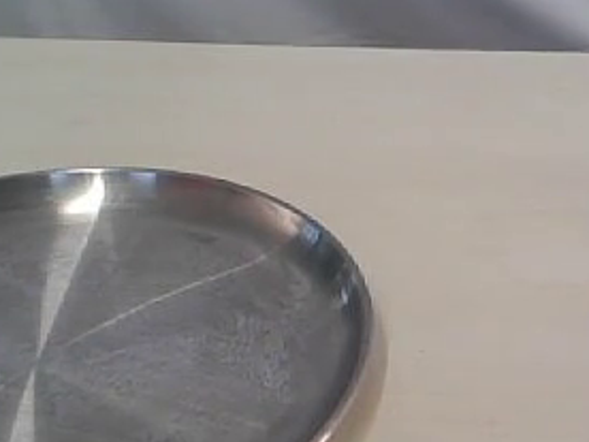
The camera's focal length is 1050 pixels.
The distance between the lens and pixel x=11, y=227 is 0.498 m.
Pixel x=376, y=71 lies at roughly 0.647 m from the camera.
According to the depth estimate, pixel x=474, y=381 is 0.394 m from the camera.
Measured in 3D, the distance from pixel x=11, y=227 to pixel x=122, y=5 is 0.687 m.
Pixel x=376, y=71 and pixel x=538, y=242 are 0.211 m apart.
